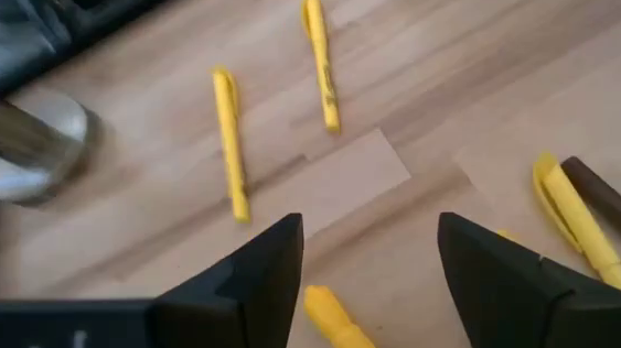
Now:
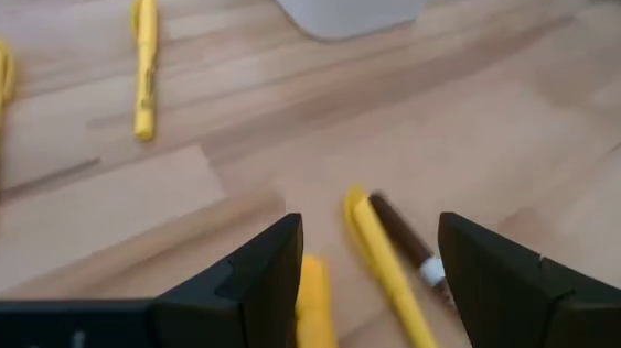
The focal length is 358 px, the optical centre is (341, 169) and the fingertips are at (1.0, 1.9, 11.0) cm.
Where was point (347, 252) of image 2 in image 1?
[542, 224]
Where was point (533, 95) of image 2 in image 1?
out of view
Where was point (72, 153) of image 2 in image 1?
[284, 152]
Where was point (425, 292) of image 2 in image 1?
out of view
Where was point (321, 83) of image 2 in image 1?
[491, 37]
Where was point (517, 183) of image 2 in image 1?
out of view
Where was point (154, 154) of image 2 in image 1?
[345, 143]
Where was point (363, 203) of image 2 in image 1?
[554, 172]
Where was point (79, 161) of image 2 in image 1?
[290, 158]
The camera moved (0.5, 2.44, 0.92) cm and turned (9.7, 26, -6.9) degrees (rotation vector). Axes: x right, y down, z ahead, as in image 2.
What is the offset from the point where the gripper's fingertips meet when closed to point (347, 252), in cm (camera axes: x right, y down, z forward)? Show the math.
In image 1: (542, 224)
Lens distortion: small
Corrected for the turn = (542, 224) rotated by (-9.7, -26, 6.9) degrees = (355, 291)
Parallax in y = 291 - 252 = 39 px
Pixels from centre = 291 - 169 = 122 px
Depth = (focal length * move down - pixels from centre * move ahead) / parallax = (358 * 2.44 - 122 * 0.92) / 39 = (873.52 - 112.24) / 39 = 761.28 / 39 = 19.5 cm
Right of the camera = (x - centre x) * depth / focal length = (347 - 341) * 19.5 / 358 = 0.3 cm
Down from the camera = (y - centre y) * depth / focal length = (252 - 169) * 19.5 / 358 = 4.5 cm
From the fingertips = (right, down, depth) - fingertips = (0.3, 4.5, 19.5) - (1.0, 1.9, 11.0) = (-0.7, 2.6, 8.5) cm
If I closed now, would that point be between the fingertips? no
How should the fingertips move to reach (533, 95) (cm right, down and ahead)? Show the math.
In image 1: out of view, so can't triangulate
Depth ~ 29.7 cm
Right of the camera = (x - centre x) * depth / focal length = (533 - 341) * 29.7 / 358 = 15.9 cm
Down from the camera = (y - centre y) * depth / focal length = (95 - 169) * 29.7 / 358 = -6.1 cm
From the fingertips = (right, down, depth) - fingertips = (15.9, -6.1, 29.7) - (1.0, 1.9, 11.0) = (14.9, -8.0, 18.7) cm
If I closed now, would that point be between the fingertips? no
